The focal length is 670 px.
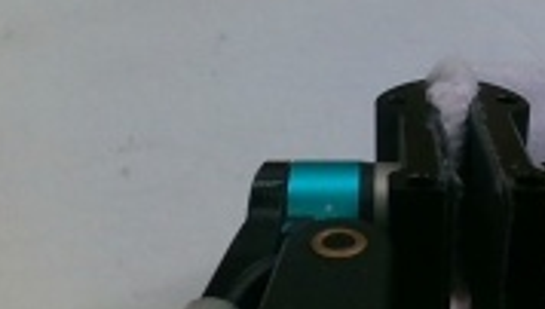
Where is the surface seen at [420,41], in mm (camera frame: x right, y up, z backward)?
(55, 42, -238)

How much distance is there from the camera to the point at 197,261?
0.18 m

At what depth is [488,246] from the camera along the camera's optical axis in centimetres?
8.1

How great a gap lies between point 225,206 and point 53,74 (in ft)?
0.25

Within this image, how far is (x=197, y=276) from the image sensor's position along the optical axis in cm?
18.3

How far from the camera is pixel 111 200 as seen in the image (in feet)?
0.65

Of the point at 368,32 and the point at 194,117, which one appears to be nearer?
the point at 194,117

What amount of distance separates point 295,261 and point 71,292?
126mm

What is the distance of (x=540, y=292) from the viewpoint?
0.08 m

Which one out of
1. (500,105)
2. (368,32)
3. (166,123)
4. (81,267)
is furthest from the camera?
(368,32)

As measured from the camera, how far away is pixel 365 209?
0.08 metres

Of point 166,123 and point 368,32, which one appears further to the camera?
point 368,32

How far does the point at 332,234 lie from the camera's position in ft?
0.24

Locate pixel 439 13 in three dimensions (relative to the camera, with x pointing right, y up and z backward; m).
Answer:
(0.064, 0.054, -0.248)

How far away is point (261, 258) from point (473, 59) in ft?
0.58

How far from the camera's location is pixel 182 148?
209 mm

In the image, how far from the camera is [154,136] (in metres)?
0.21

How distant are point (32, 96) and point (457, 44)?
0.14 m

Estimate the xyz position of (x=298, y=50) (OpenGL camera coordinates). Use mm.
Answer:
(10, 37, -235)

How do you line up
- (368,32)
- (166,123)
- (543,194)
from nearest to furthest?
(543,194) < (166,123) < (368,32)

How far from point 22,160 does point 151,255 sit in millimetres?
51

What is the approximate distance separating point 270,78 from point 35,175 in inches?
3.04

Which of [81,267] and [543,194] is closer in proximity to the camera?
[543,194]
